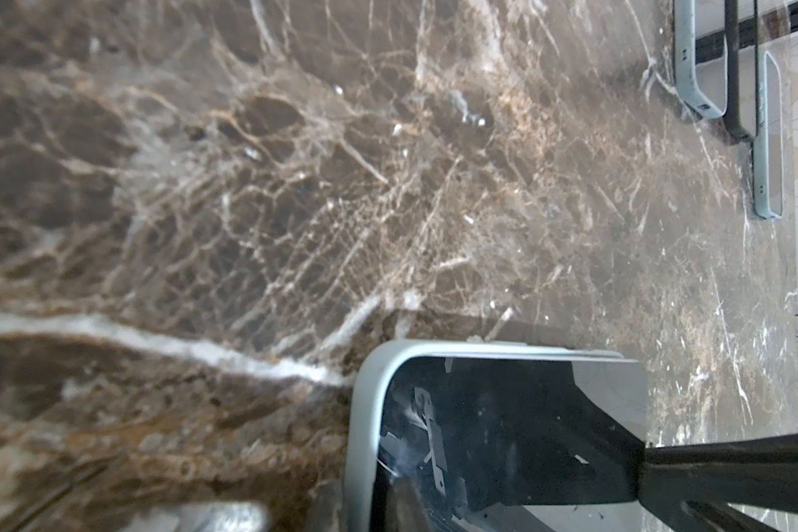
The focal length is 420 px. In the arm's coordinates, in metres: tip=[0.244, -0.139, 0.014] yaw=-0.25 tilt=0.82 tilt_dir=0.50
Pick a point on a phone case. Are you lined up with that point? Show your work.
Phone case: pixel (357, 445)
Spot straight below the gripper: (361, 509)
Offset right in the image: about 0.000 m
Offset up in the image: about 0.012 m
Image right, in the arm's axes = (cos(yaw), sin(yaw)) = (cos(-0.25), sin(-0.25)) = (0.969, -0.247)
Image up, in the arm's axes = (-sin(yaw), cos(yaw)) = (0.247, 0.969)
Move = offset right * image right + offset up * image up = 0.000 * (0.969, -0.247) + 0.012 * (0.247, 0.969) = (0.003, 0.012) m
Goal = tip + move = (0.244, -0.139) + (0.003, 0.012) = (0.247, -0.127) m
Distance to move = sqrt(0.003^2 + 0.012^2) = 0.012 m
Lined up (within 0.02 m)? 0.012 < 0.02, so yes
